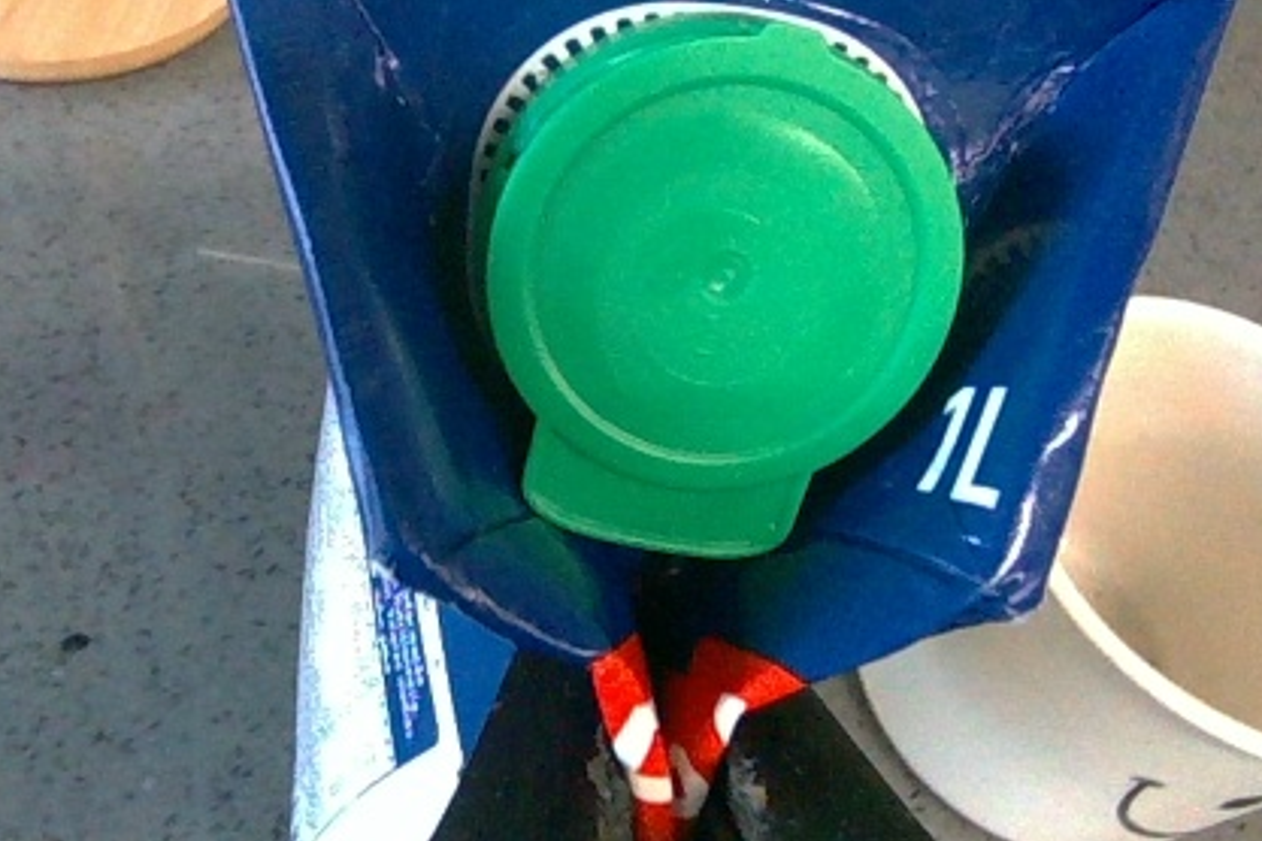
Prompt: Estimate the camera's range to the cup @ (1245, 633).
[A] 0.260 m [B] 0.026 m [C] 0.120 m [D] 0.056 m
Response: [A]

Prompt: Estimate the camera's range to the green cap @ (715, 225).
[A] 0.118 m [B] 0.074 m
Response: [B]

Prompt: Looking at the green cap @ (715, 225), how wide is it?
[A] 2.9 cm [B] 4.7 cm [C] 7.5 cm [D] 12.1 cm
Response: [A]

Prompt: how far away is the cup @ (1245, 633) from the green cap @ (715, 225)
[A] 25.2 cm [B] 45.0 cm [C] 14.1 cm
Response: [A]

